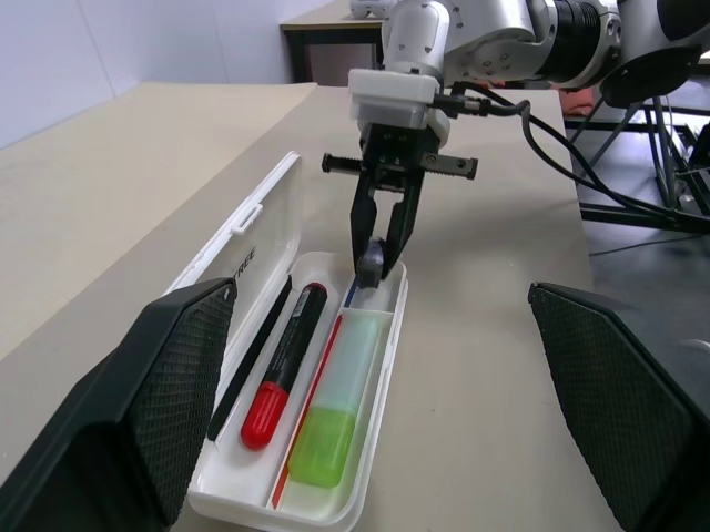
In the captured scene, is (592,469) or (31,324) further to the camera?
(31,324)

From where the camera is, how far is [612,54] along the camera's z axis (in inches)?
12.11

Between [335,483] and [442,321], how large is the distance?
0.409 ft

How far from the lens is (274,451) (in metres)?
0.218

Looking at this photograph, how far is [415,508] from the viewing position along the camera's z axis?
191 mm

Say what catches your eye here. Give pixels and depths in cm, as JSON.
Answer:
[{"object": "thin black pen", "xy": [251, 357], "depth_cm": 26.2}]

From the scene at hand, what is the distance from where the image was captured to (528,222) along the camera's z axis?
1.235 feet

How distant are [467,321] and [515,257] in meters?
0.087

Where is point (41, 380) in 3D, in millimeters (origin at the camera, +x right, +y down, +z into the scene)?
(-201, 72, 279)

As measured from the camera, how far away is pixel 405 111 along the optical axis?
24.7 centimetres

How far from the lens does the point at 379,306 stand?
0.298 m

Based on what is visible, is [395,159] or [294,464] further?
[395,159]

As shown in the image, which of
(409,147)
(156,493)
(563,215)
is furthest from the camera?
(563,215)

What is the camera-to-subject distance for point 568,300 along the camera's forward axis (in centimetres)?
8.6

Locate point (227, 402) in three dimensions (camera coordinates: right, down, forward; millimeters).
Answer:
(-68, 73, 239)

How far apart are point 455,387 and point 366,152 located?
0.533 ft

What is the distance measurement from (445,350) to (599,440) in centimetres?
19.1

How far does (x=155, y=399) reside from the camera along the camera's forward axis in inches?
2.47
